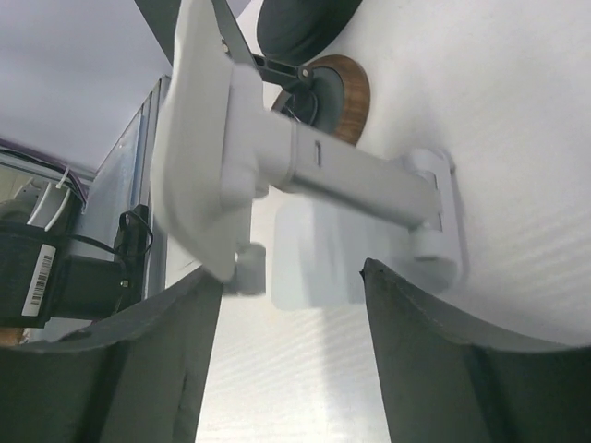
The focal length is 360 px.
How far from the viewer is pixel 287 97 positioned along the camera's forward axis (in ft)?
0.784

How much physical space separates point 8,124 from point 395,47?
62.2 cm

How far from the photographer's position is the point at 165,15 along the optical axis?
183 mm

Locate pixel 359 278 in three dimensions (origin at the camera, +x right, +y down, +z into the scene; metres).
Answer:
(0.031, 0.025, 0.176)

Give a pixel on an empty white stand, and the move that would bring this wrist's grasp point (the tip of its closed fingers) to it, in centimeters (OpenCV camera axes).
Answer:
(305, 176), offset (0.4, -3.2, -4.5)

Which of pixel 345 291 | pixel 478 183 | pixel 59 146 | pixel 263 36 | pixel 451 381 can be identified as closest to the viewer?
pixel 451 381

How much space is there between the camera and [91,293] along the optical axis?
34.0 centimetres

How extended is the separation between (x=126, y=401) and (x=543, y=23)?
19.0cm

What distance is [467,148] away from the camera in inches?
6.02

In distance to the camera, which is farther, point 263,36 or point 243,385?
point 263,36

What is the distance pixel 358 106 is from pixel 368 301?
0.112m

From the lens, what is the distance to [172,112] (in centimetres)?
7.8

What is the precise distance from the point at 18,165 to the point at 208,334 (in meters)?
0.653

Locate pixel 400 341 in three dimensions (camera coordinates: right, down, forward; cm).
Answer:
(2.9, 3.2, 9.9)

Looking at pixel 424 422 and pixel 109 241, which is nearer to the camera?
pixel 424 422

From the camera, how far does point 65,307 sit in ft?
1.074

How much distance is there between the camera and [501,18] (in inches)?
6.18

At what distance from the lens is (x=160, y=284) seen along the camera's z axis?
1.128 feet
